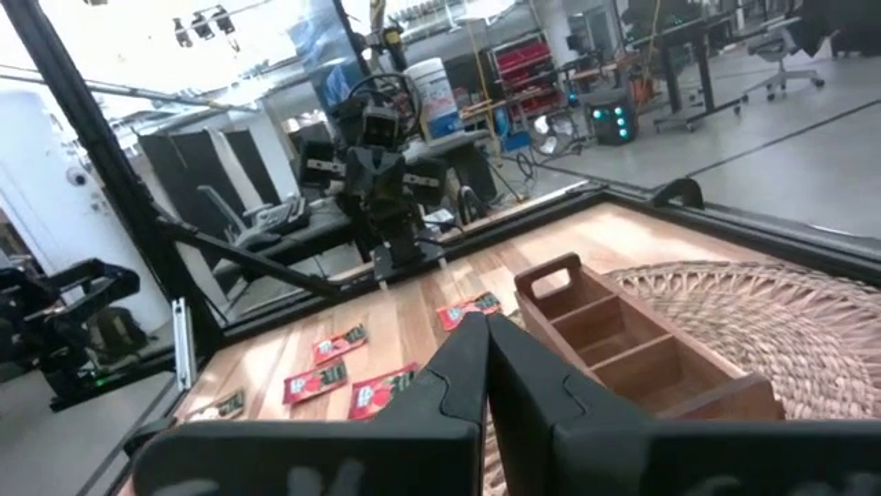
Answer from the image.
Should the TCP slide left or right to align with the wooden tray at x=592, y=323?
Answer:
Easy: right.
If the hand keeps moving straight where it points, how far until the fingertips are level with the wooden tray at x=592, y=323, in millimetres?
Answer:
Something like 241mm.
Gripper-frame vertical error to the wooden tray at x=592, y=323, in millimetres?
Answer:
Go 136mm down.
